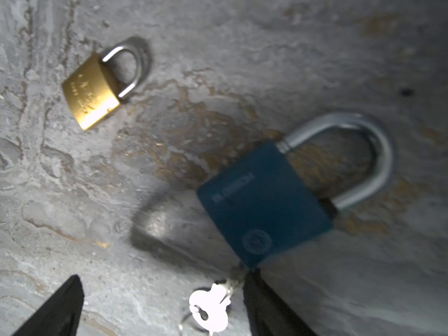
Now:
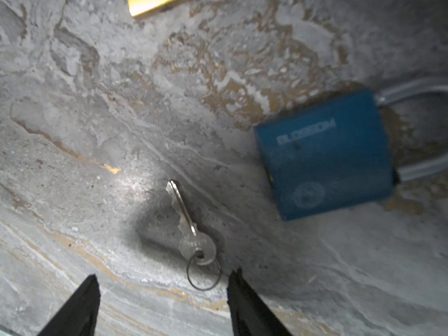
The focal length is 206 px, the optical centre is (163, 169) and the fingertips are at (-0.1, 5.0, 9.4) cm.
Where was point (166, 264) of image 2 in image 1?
[168, 326]
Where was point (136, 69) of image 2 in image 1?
[100, 162]
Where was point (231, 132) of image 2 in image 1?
[185, 194]
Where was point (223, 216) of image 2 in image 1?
[204, 269]
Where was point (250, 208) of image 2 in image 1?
[224, 257]
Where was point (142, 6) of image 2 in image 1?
[88, 122]
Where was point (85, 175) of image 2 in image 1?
[84, 253]
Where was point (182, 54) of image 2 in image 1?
[130, 142]
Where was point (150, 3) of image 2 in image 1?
[93, 119]
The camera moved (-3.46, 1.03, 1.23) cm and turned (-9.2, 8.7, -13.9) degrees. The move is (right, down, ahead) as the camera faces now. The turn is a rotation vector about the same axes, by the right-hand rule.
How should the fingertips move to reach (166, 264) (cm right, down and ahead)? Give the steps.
Same point in image 1: (168, 326)
Lens distortion: small
Without the rotation = (168, 326) rotated by (9.2, -8.7, 13.9) degrees = (107, 275)
Shift in x = 107 - 166 = -59 px
Pixels from centre = 107 - 163 = -56 px
Depth = (focal length · move right - pixels from centre · move ahead) / shift = (206 · (-3.46) - (-56) · 1.23) / (-59) = (-712.76 - (-68.88)) / (-59) = -643.88 / (-59) = 10.9 cm
Right of the camera ≈ 0.1 cm
Down from the camera ≈ 4.7 cm
From the fingertips = (right, down, depth) - fingertips = (0.1, 4.7, 10.9) - (-0.1, 5.0, 9.4) = (0.2, -0.3, 1.5) cm
Between the fingers? maybe
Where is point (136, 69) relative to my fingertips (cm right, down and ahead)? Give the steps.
Same point in image 1: (100, 162)
Lens distortion: small
Without the rotation = (100, 162) rotated by (9.2, -8.7, 13.9) degrees = (70, 107)
Shift in x = 70 - 136 = -66 px
Pixels from centre = 70 - 163 = -93 px
Depth = (focal length · move right - pixels from centre · move ahead) / shift = (206 · (-3.46) - (-93) · 1.23) / (-66) = (-712.76 - (-114.39)) / (-66) = -598.37 / (-66) = 9.1 cm
Right of the camera ≈ -1.2 cm
Down from the camera ≈ -4.1 cm
From the fingertips = (right, down, depth) - fingertips = (-1.2, -4.1, 9.1) - (-0.1, 5.0, 9.4) = (-1.1, -9.1, -0.3) cm
Between the fingers? no
